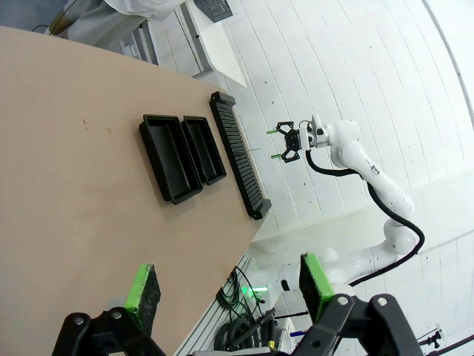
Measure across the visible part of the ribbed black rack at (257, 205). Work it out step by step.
Physical size ≈ 47.4 cm
Edge pixels: (218, 91), (262, 217)
Apparent size = √((262 − 218)² + (217 − 91)²) = 133 px
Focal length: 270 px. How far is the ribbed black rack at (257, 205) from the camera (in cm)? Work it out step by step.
Distance from the camera = focal length × physical size ÷ apparent size = 270 × 47.4 ÷ 133 = 96.2 cm
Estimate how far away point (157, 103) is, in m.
0.599
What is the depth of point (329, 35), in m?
1.780
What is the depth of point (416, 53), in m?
1.604
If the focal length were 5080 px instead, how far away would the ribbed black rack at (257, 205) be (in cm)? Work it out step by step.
Distance from the camera = focal length × physical size ÷ apparent size = 5080 × 47.4 ÷ 133 = 1810.5 cm
